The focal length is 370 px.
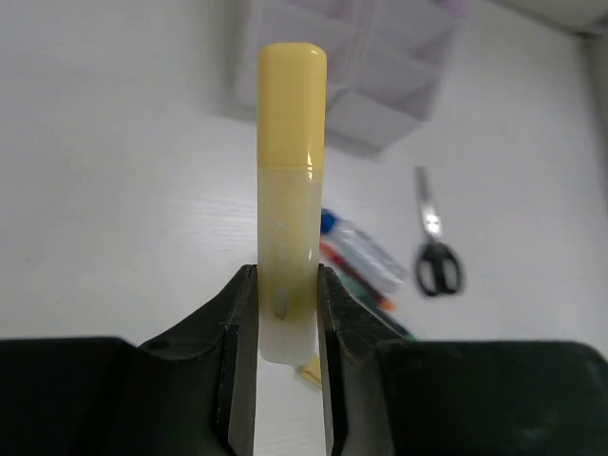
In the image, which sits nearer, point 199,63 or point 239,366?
point 239,366

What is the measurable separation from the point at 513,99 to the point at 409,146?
0.778 feet

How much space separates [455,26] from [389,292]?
27.7cm

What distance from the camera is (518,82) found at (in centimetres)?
57.5

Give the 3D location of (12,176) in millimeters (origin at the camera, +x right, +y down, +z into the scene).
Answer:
(-227, -44, 283)

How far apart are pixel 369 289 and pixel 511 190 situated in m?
0.28

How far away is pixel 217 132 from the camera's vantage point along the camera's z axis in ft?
1.17

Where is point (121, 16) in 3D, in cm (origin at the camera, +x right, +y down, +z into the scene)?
(-17.3, -20.2, 34.3)

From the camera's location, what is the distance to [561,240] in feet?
1.76

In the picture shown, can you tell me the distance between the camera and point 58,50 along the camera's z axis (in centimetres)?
31.5

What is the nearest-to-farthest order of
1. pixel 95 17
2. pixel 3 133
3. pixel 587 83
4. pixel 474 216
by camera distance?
pixel 3 133 → pixel 95 17 → pixel 474 216 → pixel 587 83

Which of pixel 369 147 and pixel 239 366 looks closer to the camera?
pixel 239 366

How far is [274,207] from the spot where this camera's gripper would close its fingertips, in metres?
0.04

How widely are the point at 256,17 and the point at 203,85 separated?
0.09 metres

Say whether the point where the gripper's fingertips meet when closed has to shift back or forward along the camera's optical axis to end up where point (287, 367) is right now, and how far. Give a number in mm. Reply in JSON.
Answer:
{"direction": "forward", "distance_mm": 189}

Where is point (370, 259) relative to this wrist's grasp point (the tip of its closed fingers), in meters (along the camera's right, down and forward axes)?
(0.070, 0.011, 0.230)

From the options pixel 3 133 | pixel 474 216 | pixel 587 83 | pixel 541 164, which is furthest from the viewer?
pixel 587 83

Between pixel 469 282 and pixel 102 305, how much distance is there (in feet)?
1.29

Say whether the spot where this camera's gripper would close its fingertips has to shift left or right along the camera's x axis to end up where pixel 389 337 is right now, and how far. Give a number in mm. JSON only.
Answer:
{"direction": "right", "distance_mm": 23}

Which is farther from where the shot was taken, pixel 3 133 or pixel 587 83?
pixel 587 83

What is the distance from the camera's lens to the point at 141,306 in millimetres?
301

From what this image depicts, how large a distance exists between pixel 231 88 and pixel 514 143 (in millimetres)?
415

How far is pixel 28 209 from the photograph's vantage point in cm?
28.3

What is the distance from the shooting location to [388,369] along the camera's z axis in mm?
38

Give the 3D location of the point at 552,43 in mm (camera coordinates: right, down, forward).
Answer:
(426, -330, 638)

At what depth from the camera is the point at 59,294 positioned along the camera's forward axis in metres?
0.28

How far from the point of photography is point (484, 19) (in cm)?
57.2
